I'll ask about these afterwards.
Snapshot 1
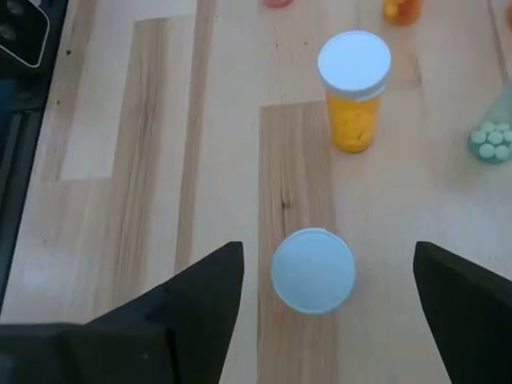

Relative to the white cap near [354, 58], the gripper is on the left.
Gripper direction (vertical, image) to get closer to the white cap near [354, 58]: up.
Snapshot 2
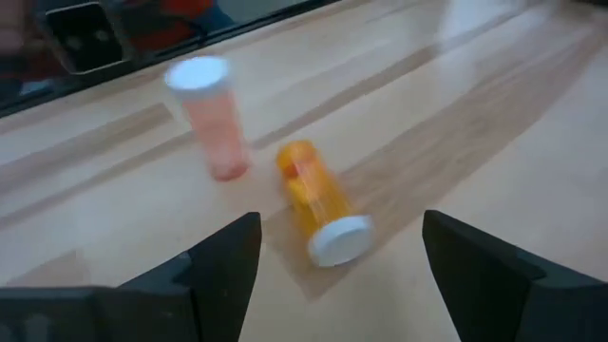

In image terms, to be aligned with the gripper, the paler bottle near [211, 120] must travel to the right.
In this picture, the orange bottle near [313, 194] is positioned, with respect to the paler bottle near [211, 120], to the right.
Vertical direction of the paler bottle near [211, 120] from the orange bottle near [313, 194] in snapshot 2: up
